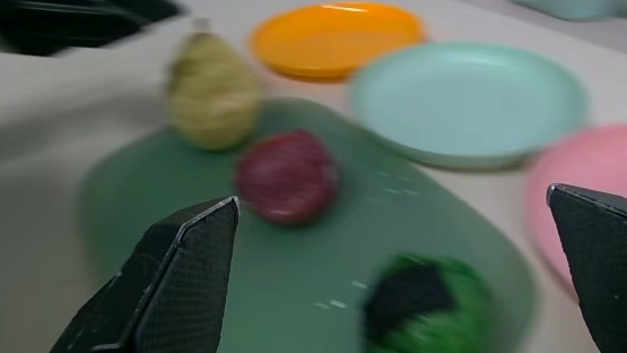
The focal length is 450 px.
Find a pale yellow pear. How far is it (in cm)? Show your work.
Pixel: (215, 89)
Opposite edges: (176, 60), (249, 133)
Span in the image = √((249 − 176)² + (133 − 60)²) = 103 px
Physical span ≈ 7.3 cm
Depth = focal length × physical span ÷ span in the image = 450 × 7.3 ÷ 103 = 31.9 cm
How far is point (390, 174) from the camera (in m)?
0.320
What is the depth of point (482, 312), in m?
0.179
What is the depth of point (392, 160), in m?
0.333
